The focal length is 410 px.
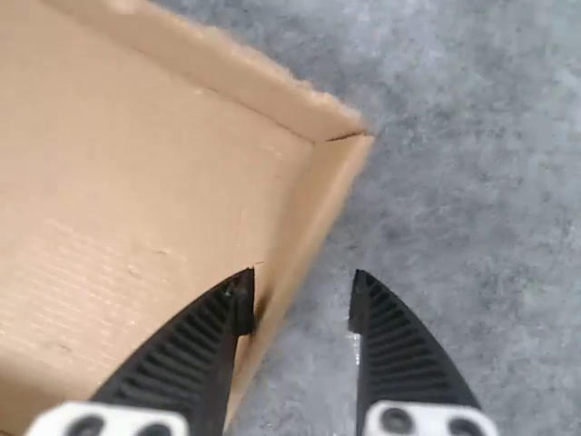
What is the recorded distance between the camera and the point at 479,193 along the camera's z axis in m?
0.163

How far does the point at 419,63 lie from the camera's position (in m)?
0.158

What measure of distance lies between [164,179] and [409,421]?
0.360 feet

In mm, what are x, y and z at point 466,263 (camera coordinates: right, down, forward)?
(67, 18, 165)

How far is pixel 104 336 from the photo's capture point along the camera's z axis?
5.89 inches

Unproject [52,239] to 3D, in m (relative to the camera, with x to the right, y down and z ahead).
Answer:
(-0.087, 0.007, 0.144)

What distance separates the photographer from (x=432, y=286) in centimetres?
16.5

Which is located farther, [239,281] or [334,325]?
[334,325]

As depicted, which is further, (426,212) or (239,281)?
(426,212)

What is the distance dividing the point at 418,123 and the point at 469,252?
0.182 ft

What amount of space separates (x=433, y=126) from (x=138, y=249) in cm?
12.0

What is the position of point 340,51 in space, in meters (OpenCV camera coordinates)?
(0.016, -0.064, 0.156)

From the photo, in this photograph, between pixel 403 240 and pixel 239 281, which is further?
pixel 403 240

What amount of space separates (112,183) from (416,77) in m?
0.119

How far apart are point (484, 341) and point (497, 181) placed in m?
0.065

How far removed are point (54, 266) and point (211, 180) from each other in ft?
0.206

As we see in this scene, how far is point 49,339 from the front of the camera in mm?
147

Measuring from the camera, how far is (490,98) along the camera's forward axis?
160 millimetres

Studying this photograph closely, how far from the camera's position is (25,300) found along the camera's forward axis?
5.71 inches

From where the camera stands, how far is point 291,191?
0.149 metres

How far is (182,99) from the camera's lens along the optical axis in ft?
0.467
